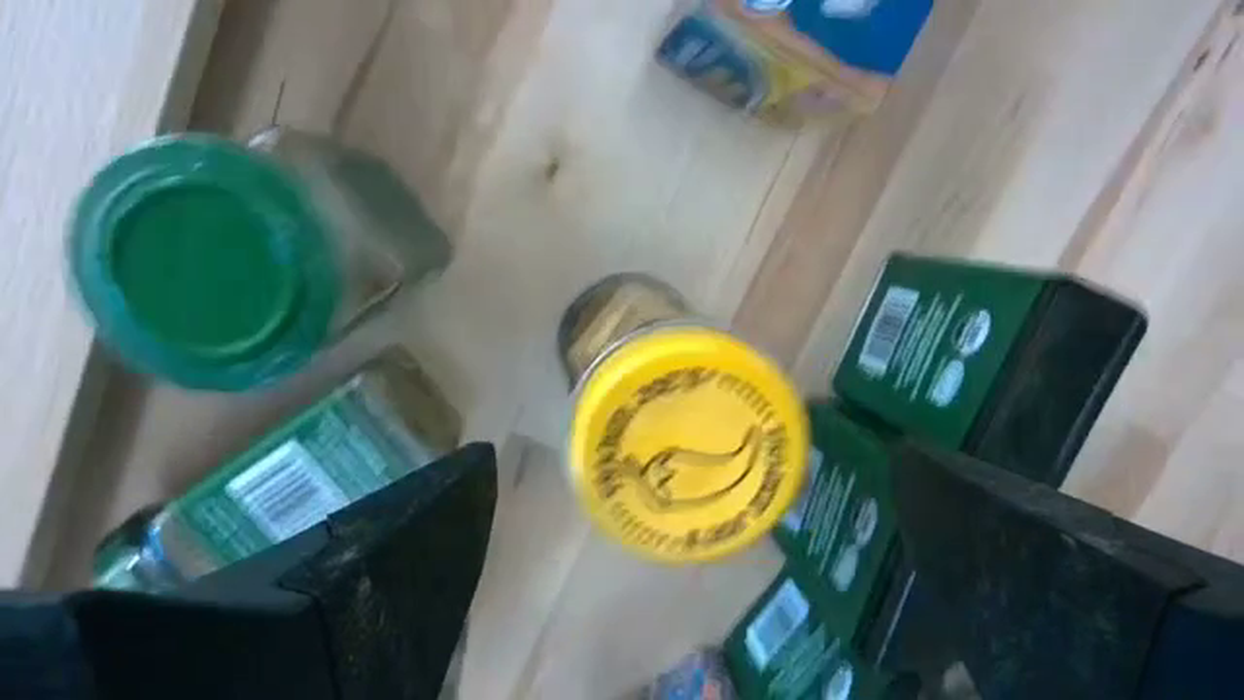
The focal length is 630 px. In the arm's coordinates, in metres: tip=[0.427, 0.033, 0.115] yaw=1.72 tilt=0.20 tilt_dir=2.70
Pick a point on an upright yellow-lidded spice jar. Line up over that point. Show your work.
Upright yellow-lidded spice jar: at (685, 446)
Going straight down, the gripper lands at: (663, 426)
Gap right in the picture ≈ 0.004 m
Gap up in the picture ≈ -0.005 m
Picture right, in the arm's axes = (cos(yaw), sin(yaw)) = (cos(1.72), sin(1.72)) = (-0.149, 0.989)
Picture up, in the arm's axes = (-sin(yaw), cos(yaw)) = (-0.989, -0.149)
Move = gap right × picture right + gap up × picture up = 0.004 × (-0.149, 0.989) + (-0.005) × (-0.989, -0.149) = (0.004, 0.005) m
Goal = tip + move = (0.427, 0.033) + (0.004, 0.005) = (0.431, 0.038) m
Distance to move = √(0.004² + 0.005²) = 0.006 m
Lined up before moving (within 0.02 m)? 0.006 < 0.02, so yes
